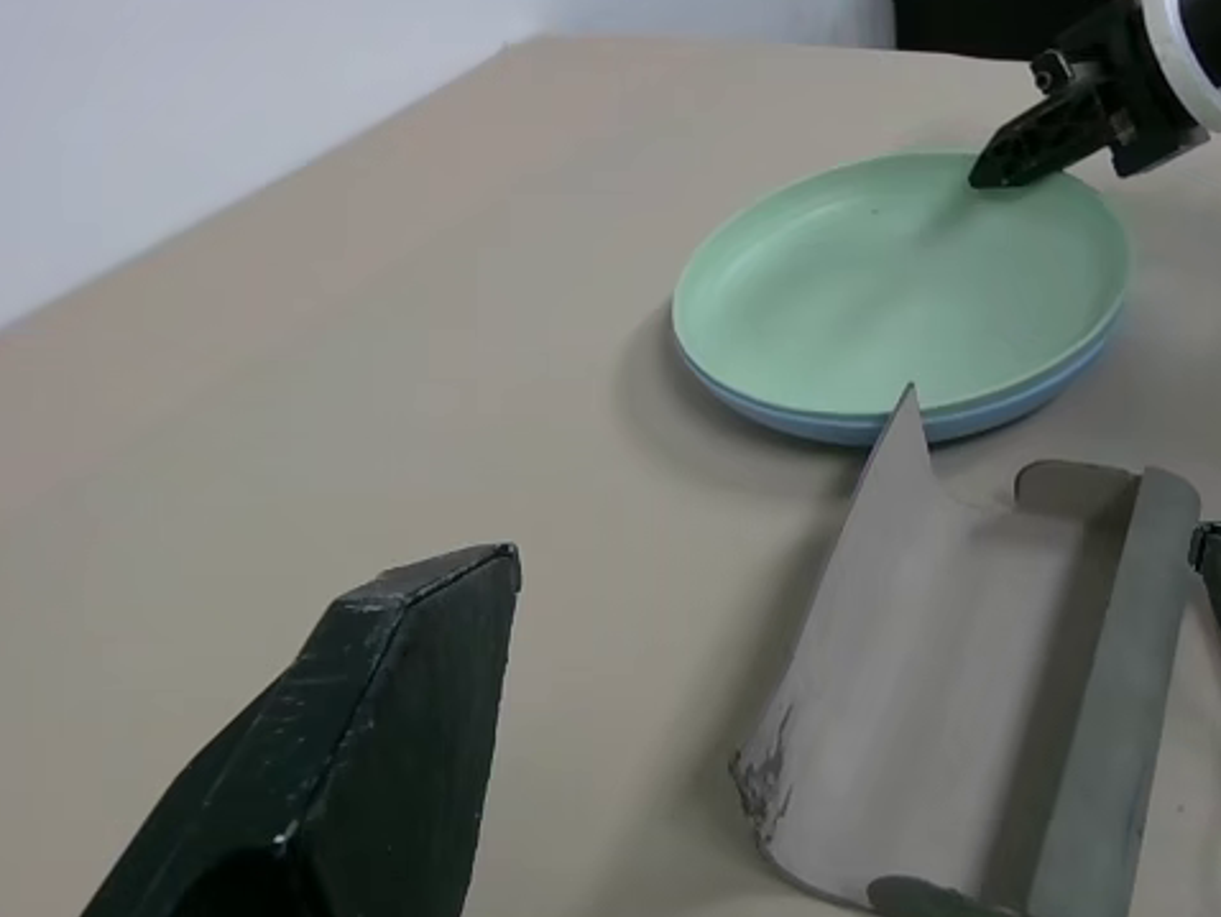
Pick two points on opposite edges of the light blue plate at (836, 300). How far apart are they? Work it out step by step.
Real span ≈ 18.4 cm
Opposite edges: (669, 306), (1124, 291)
Span in the image = sqrt((1124 - 669)^2 + (306 - 291)^2) = 455 px
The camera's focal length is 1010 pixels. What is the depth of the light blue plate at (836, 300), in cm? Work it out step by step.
Distance = focal length * real span / span in the image = 1010 * 18.4 / 455 = 40.8 cm
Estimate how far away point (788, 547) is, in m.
0.35
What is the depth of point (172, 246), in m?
0.60
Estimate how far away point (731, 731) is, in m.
0.30
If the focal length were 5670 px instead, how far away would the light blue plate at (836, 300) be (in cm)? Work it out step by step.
Distance = focal length * real span / span in the image = 5670 * 18.4 / 455 = 229.3 cm
